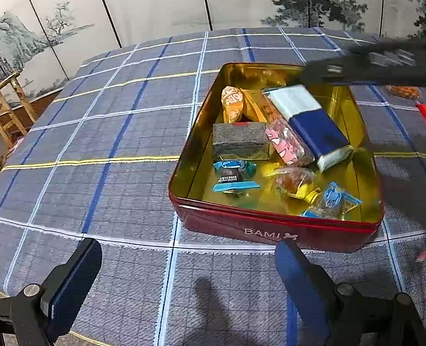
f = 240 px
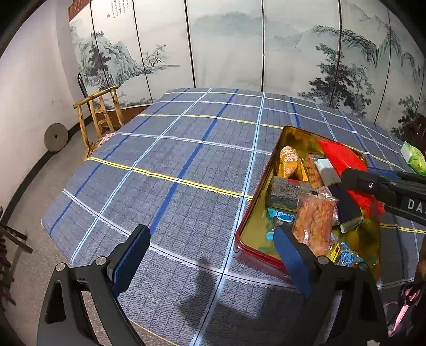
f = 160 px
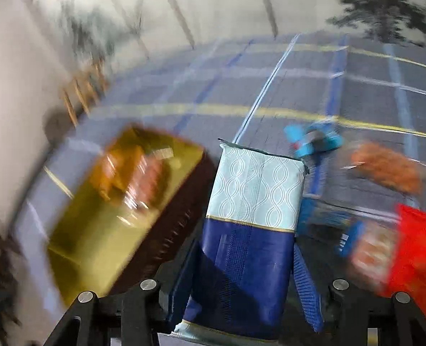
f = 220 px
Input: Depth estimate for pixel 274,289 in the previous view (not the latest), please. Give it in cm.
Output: Pixel 274,289 in the previous view (not the latest) sits about 14.0 centimetres away.
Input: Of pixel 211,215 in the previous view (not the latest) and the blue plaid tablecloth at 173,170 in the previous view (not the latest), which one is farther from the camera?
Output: The blue plaid tablecloth at 173,170 in the previous view (not the latest).
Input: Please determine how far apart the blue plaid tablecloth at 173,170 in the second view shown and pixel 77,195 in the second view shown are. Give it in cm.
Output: It comes to 21.5 centimetres.
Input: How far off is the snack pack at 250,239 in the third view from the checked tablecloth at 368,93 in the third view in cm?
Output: About 27.4 centimetres, straight-line.
